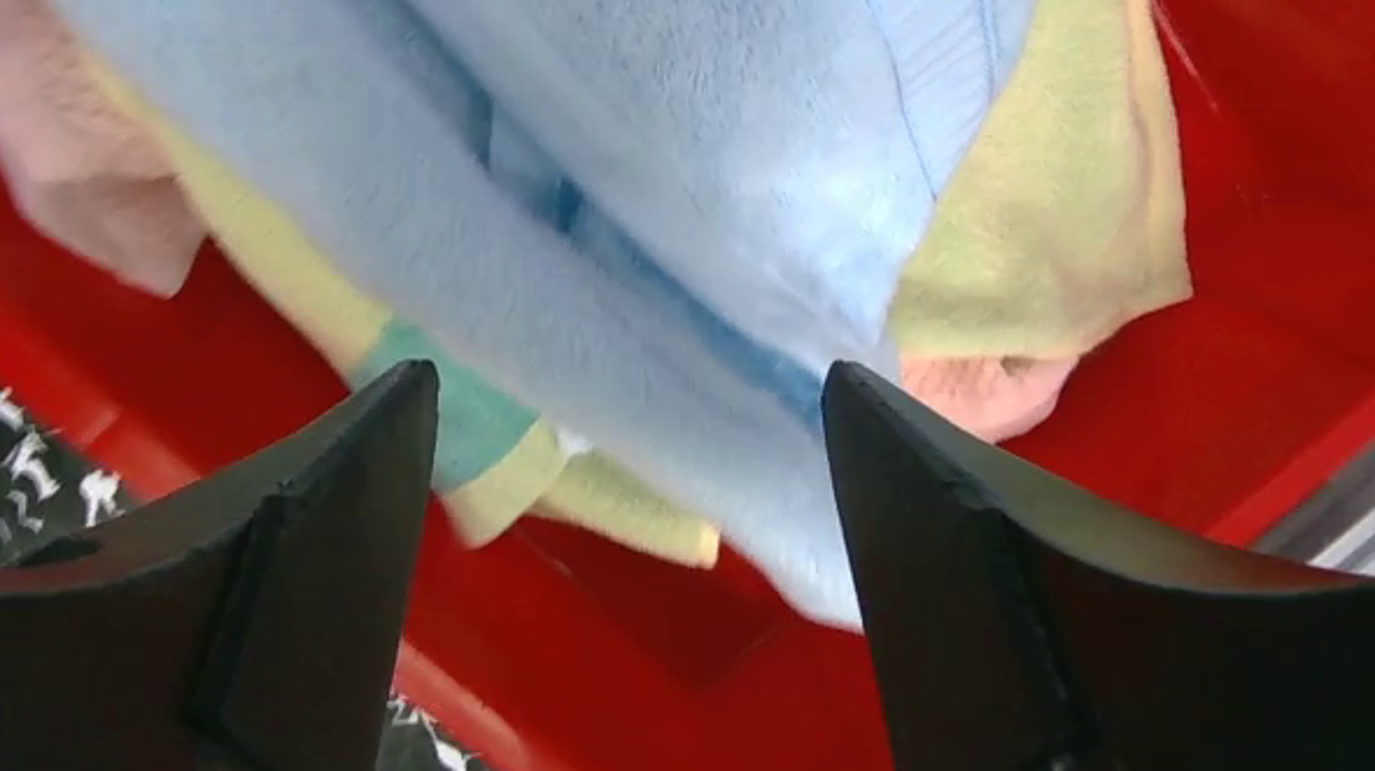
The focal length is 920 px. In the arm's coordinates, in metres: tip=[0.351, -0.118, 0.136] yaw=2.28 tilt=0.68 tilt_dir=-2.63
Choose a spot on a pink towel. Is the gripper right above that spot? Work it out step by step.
Pink towel: at (87, 175)
Where the gripper would land: (601, 323)
Offset right in the image ≈ -0.107 m
Offset up in the image ≈ 0.029 m
Image right, in the arm's axes = (cos(yaw), sin(yaw)) = (cos(2.28), sin(2.28)) = (-0.651, 0.759)
Image up, in the arm's axes = (-sin(yaw), cos(yaw)) = (-0.759, -0.651)
Move = offset right * image right + offset up * image up = -0.107 * (-0.651, 0.759) + 0.029 * (-0.759, -0.651) = (0.048, -0.100) m
New position = tip + move = (0.351, -0.118) + (0.048, -0.100) = (0.399, -0.218) m
Length of the move = sqrt(0.048^2 + (-0.100)^2) = 0.111 m
Lined up (within 0.02 m)? 0.111 >= 0.02, so no
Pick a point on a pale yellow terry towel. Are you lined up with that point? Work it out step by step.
Pale yellow terry towel: at (1052, 245)
Where the gripper would land: (601, 323)
Offset right in the image ≈ 0.142 m
Offset up in the image ≈ -0.001 m
Image right, in the arm's axes = (cos(yaw), sin(yaw)) = (cos(2.28), sin(2.28)) = (-0.651, 0.759)
Image up, in the arm's axes = (-sin(yaw), cos(yaw)) = (-0.759, -0.651)
Move = offset right * image right + offset up * image up = 0.142 * (-0.651, 0.759) + (-0.001) * (-0.759, -0.651) = (-0.092, 0.108) m
New position = tip + move = (0.351, -0.118) + (-0.092, 0.108) = (0.259, -0.010) m
Length of the move = sqrt((-0.092)^2 + 0.108^2) = 0.142 m
Lined up (within 0.02 m)? 0.142 >= 0.02, so no
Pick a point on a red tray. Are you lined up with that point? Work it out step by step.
Red tray: at (621, 681)
Where the gripper would land: (601, 323)
Offset right in the image ≈ 0.010 m
Offset up in the image ≈ -0.125 m
Image right, in the arm's axes = (cos(yaw), sin(yaw)) = (cos(2.28), sin(2.28)) = (-0.651, 0.759)
Image up, in the arm's axes = (-sin(yaw), cos(yaw)) = (-0.759, -0.651)
Move = offset right * image right + offset up * image up = 0.010 * (-0.651, 0.759) + (-0.125) * (-0.759, -0.651) = (0.088, 0.089) m
New position = tip + move = (0.351, -0.118) + (0.088, 0.089) = (0.439, -0.029) m
Length of the move = sqrt(0.088^2 + 0.089^2) = 0.125 m
Lined up (within 0.02 m)? 0.125 >= 0.02, so no
